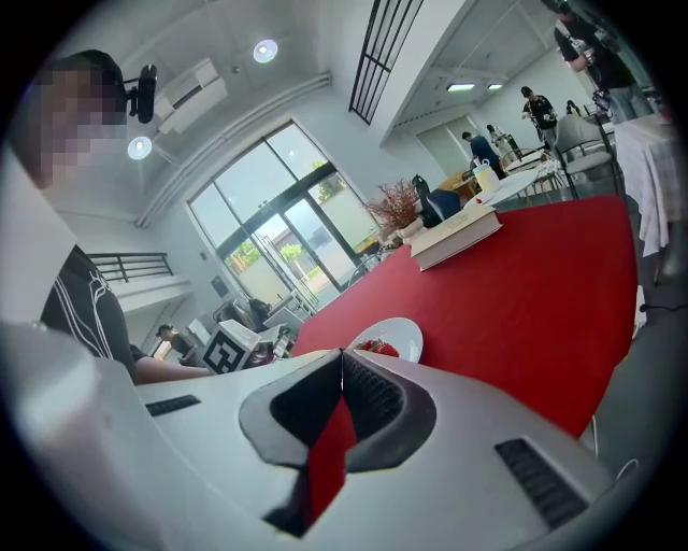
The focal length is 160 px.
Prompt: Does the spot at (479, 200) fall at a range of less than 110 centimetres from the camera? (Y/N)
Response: Y

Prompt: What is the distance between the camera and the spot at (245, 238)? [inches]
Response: 131.7 inches

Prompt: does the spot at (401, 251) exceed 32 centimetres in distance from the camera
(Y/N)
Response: Y

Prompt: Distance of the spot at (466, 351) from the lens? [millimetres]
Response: 145 millimetres

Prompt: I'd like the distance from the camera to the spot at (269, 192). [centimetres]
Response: 332.2 centimetres

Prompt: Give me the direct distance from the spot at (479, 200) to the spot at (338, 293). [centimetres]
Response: 328.5 centimetres

